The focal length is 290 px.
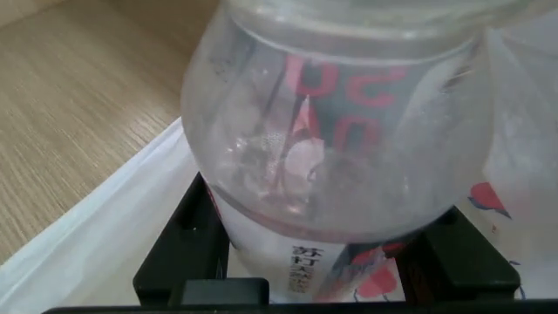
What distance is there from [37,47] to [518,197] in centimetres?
45.5

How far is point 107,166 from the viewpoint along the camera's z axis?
0.217 meters

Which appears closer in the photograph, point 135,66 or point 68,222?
point 68,222

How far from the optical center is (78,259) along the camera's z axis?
0.593 feet

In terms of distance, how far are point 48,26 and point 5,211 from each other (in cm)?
21.6

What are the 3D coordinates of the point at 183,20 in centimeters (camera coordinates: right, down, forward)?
(-10.7, -15.1, 31.6)

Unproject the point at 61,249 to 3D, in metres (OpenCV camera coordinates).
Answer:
(-0.142, 0.061, 0.184)

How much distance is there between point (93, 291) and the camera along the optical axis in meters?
0.171

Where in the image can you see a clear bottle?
[331, 149]

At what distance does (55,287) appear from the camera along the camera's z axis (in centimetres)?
17.1

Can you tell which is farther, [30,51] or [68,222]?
[30,51]

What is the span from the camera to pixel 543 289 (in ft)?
0.618

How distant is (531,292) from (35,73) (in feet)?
1.443

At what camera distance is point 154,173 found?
0.707ft

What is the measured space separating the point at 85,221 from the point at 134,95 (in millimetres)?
118

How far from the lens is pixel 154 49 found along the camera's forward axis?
289 mm

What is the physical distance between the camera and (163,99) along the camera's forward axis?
25.4 centimetres

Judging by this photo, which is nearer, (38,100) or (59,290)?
(59,290)
